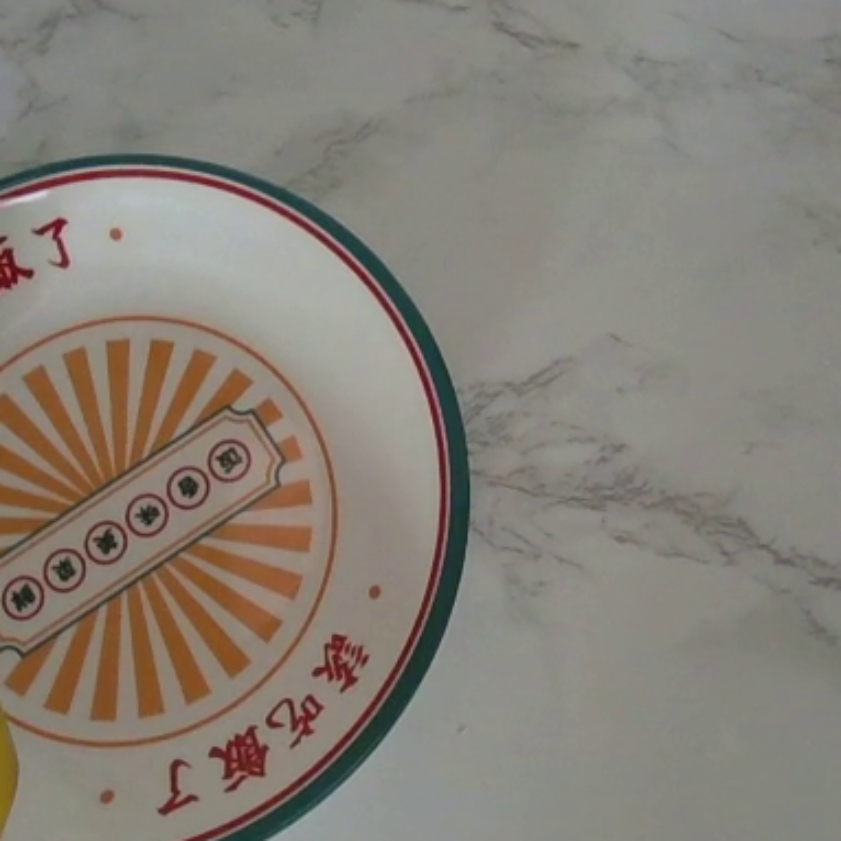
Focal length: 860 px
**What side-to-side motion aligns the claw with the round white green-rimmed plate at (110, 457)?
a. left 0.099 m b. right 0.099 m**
a.

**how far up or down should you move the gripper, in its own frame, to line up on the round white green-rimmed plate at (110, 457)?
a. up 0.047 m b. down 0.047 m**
b.

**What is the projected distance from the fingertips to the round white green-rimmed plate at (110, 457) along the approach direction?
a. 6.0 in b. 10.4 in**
a.

